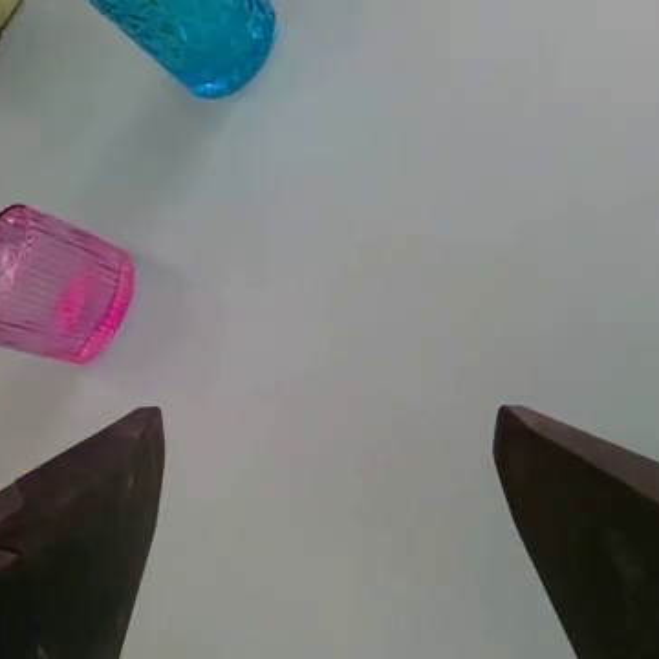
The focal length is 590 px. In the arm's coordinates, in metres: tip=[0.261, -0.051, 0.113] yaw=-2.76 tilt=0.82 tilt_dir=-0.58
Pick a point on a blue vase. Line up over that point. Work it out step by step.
Blue vase: at (207, 37)
Where the gripper would land: (502, 468)
Error right in the image ≈ -0.108 m
Error up in the image ≈ 0.204 m
Image right, in the arm's axes = (cos(yaw), sin(yaw)) = (cos(-2.76), sin(-2.76)) = (-0.928, -0.372)
Image up, in the arm's axes = (-sin(yaw), cos(yaw)) = (0.372, -0.928)
Move = error right × image right + error up × image up = -0.108 × (-0.928, -0.372) + 0.204 × (0.372, -0.928) = (0.176, -0.149) m
Target = tip + move = (0.261, -0.051) + (0.176, -0.149) = (0.437, -0.200) m
Distance to move = √(0.176² + (-0.149)²) = 0.231 m
Lined up before moving (within 0.02 m)? 0.231 ≥ 0.02, so no
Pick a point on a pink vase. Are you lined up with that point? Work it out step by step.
Pink vase: at (37, 280)
Where the gripper would land: (502, 468)
Error right in the image ≈ -0.184 m
Error up in the image ≈ 0.086 m
Image right, in the arm's axes = (cos(yaw), sin(yaw)) = (cos(-2.76), sin(-2.76)) = (-0.928, -0.372)
Image up, in the arm's axes = (-sin(yaw), cos(yaw)) = (0.372, -0.928)
Move = error right × image right + error up × image up = -0.184 × (-0.928, -0.372) + 0.086 × (0.372, -0.928) = (0.203, -0.011) m
Target = tip + move = (0.261, -0.051) + (0.203, -0.011) = (0.464, -0.062) m
Distance to move = √(0.203² + (-0.011)²) = 0.203 m
Lined up (within 0.02 m)? 0.203 ≥ 0.02, so no
